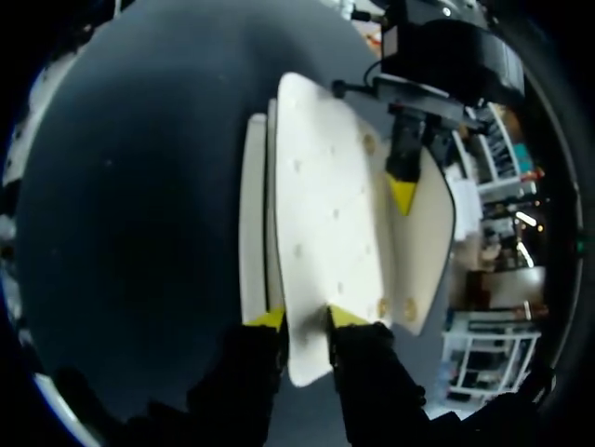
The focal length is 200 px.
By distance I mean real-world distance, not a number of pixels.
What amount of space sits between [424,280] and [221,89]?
242mm

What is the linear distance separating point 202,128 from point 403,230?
0.647ft

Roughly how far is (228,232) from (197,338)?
0.082 meters

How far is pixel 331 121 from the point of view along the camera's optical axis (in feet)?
0.478

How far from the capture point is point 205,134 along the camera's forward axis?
0.429 feet

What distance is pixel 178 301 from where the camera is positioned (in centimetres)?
10.7

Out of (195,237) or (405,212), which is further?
(405,212)

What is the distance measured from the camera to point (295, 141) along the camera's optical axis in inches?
4.69

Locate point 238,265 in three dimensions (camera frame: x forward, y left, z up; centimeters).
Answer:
(13.7, 5.0, -2.5)

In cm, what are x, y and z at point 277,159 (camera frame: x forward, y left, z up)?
(10.9, 1.7, 4.2)

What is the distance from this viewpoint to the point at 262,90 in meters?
0.166

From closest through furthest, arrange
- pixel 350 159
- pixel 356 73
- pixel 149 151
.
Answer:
pixel 149 151
pixel 350 159
pixel 356 73

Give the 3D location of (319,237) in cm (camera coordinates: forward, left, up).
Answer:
(12.5, -0.8, -0.3)

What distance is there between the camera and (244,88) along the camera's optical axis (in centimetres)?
15.4

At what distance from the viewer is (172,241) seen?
0.111 meters

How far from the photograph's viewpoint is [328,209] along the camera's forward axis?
133mm

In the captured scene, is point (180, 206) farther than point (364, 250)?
No

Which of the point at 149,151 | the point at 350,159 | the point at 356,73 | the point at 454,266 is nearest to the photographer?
the point at 149,151

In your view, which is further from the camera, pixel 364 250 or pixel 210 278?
pixel 364 250

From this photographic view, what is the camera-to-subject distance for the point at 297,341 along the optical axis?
0.104 meters

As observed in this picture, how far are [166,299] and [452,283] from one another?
3.986 metres

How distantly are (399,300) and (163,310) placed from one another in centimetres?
19.6

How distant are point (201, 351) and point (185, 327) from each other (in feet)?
0.071
